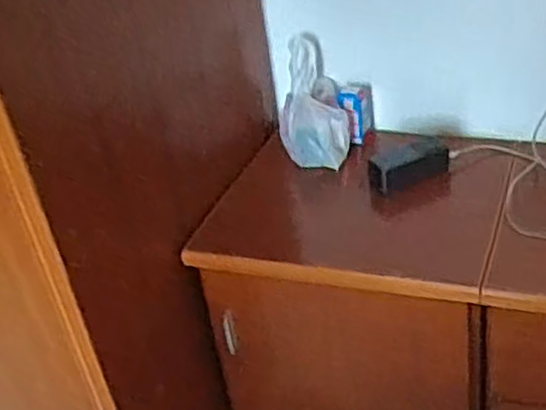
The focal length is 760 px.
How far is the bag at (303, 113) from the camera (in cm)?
131.2
